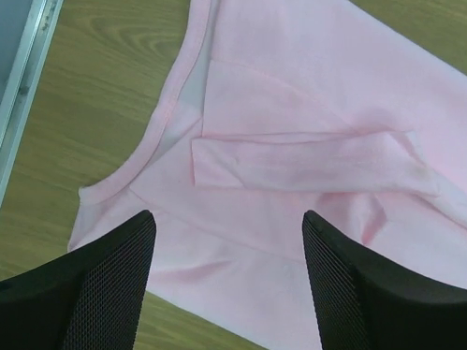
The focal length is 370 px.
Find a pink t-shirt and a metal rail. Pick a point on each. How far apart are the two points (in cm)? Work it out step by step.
Pink t-shirt: pixel (313, 131), depth ~ 26.9 cm
Metal rail: pixel (15, 112), depth ~ 29.0 cm
Difference in the image plane ~ 23.4 cm
Depth difference = 29.0 - 26.9 = 2.1 cm
Straight-line distance = sqrt(difference in the image plane**2 + depth difference**2) = sqrt(23.4**2 + 2.1**2) = 23.5 cm
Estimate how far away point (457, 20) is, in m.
0.257
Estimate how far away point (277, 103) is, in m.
0.268
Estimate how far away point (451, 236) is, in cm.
27.4
